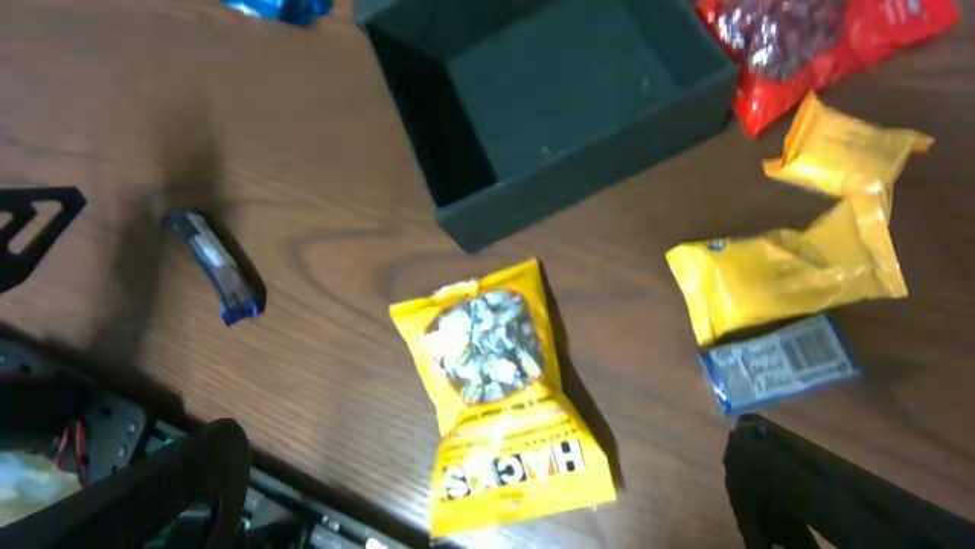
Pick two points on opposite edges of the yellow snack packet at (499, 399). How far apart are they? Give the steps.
True size ~ 15.7 cm
Edges: (475, 281), (524, 518)
Size in the image = sqrt((524 - 475)**2 + (518 - 281)**2) = 242 px
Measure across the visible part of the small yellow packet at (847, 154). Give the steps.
True size ~ 4.7 cm
Edges: (833, 194), (859, 121)
Size in the image = sqrt((859 - 833)**2 + (194 - 121)**2) = 77 px
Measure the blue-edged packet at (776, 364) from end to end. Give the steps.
True size ~ 7.7 cm
Edges: (710, 386), (845, 343)
Size in the image = sqrt((845 - 710)**2 + (386 - 343)**2) = 142 px
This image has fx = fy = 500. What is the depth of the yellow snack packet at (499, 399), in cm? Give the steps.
Distance from the camera = focal length * true size / size in the image = 500 * 15.7 / 242 = 32.4 cm
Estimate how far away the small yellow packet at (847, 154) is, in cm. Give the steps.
Distance from the camera = focal length * true size / size in the image = 500 * 4.7 / 77 = 30.5 cm
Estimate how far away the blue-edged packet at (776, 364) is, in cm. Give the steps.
Distance from the camera = focal length * true size / size in the image = 500 * 7.7 / 142 = 27.1 cm
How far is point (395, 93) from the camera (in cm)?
35.1
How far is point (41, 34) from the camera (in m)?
0.623
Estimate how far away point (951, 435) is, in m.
0.272
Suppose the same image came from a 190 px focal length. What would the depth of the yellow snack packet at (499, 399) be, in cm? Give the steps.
Distance from the camera = focal length * true size / size in the image = 190 * 15.7 / 242 = 12.3 cm
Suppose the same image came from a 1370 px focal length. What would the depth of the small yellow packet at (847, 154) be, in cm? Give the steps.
Distance from the camera = focal length * true size / size in the image = 1370 * 4.7 / 77 = 83.6 cm
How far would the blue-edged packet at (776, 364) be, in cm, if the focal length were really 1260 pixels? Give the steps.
Distance from the camera = focal length * true size / size in the image = 1260 * 7.7 / 142 = 68.3 cm
